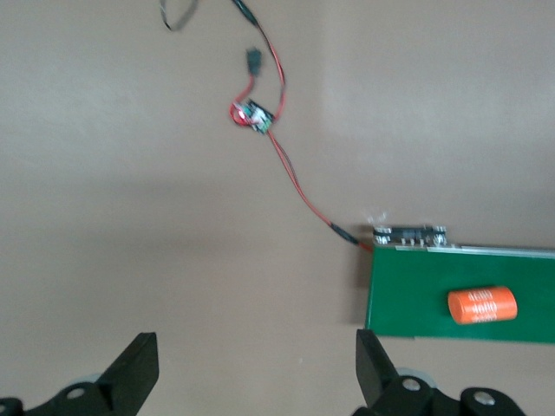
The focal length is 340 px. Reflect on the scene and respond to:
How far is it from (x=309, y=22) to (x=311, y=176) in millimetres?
240

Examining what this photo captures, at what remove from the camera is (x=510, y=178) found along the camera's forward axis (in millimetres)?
556

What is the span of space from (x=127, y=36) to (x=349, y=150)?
1.309ft

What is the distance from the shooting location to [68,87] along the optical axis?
54.4 cm

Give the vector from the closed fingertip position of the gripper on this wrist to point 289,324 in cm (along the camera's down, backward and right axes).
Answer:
(14.5, -45.3, 2.7)

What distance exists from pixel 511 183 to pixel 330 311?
14.84 inches

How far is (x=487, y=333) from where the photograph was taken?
53.6cm

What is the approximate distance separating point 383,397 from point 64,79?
644mm

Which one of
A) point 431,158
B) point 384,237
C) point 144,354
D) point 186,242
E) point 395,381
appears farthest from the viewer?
point 186,242

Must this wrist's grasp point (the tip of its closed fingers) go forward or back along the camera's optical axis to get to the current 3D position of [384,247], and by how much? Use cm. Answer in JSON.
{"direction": "forward", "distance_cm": 35.1}

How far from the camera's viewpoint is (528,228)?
57.1cm

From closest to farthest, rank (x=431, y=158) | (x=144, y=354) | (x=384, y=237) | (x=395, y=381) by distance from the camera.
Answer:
(x=395, y=381) < (x=144, y=354) < (x=384, y=237) < (x=431, y=158)

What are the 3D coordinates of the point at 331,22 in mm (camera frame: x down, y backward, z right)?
(-294, -517, 80)

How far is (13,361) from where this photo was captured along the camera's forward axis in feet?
2.11

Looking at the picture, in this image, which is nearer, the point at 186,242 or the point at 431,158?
the point at 431,158

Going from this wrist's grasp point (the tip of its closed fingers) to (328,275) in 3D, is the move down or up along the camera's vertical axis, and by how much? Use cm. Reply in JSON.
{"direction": "down", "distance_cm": 5.0}

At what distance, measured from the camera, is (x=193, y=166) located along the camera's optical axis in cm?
56.5

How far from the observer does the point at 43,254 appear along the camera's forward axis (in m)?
0.60

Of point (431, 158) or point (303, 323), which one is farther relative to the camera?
point (303, 323)

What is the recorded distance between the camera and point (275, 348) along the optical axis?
2.056 ft

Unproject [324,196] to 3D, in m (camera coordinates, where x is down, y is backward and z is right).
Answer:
(-0.026, -0.570, 0.075)

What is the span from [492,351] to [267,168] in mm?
534

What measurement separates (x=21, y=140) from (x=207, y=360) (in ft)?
1.67

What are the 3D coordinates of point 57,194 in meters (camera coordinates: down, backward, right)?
(-0.030, -0.579, -0.387)

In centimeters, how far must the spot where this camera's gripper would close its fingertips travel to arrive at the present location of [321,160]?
42.8

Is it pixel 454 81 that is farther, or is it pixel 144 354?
pixel 454 81

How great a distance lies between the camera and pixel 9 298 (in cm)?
61.8
